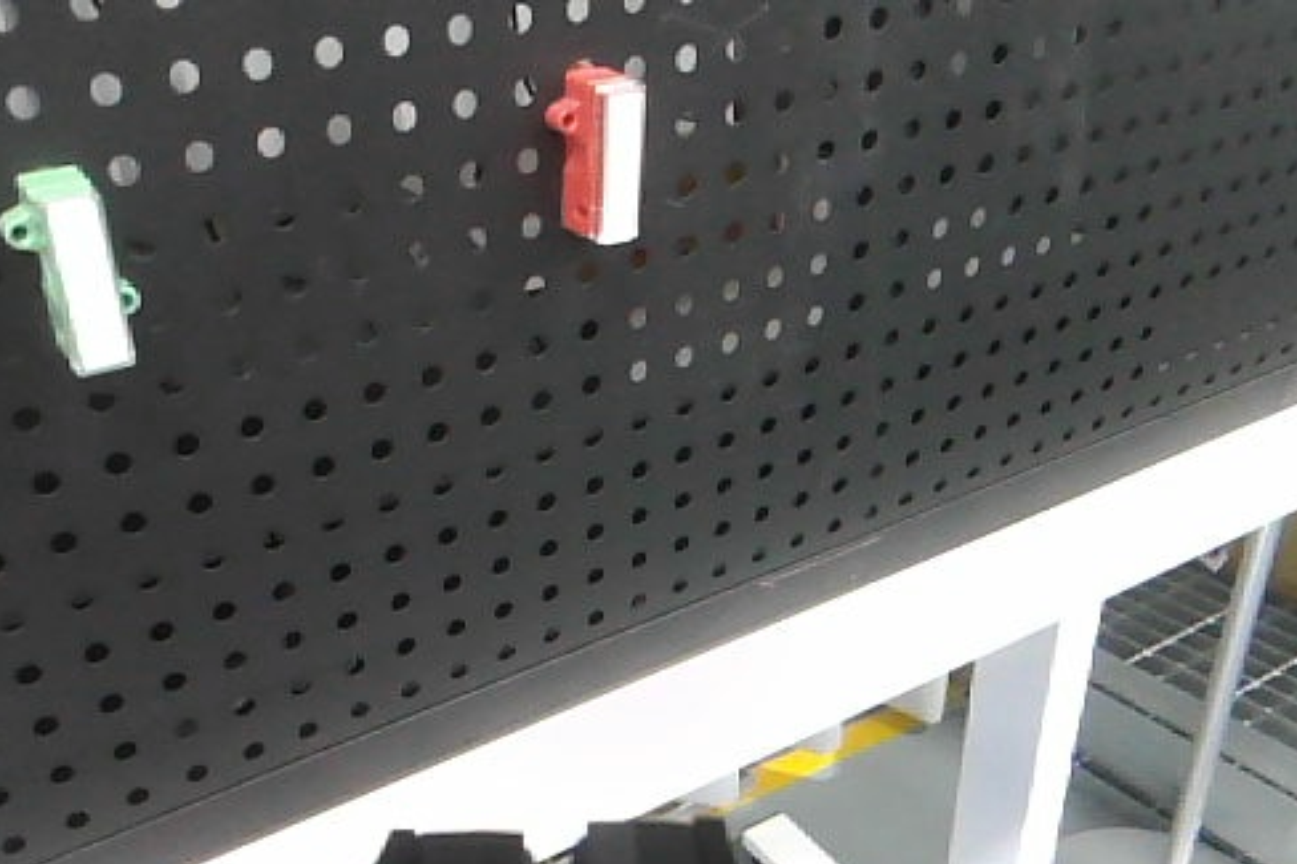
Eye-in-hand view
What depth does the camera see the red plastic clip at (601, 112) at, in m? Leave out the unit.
0.298
